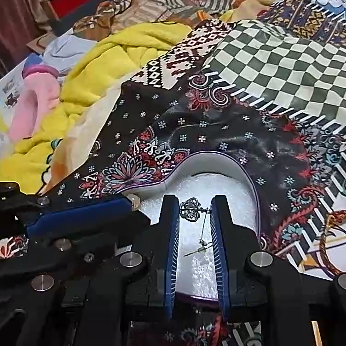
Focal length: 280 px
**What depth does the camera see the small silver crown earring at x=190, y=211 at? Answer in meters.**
roughly 0.187m

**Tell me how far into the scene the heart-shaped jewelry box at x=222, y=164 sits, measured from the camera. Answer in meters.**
roughly 0.192m

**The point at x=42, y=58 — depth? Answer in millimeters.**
roughly 753mm

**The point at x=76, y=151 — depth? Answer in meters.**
roughly 0.323m

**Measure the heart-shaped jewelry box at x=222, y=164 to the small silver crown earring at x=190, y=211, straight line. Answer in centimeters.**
roughly 3.8cm

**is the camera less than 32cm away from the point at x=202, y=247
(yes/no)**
yes

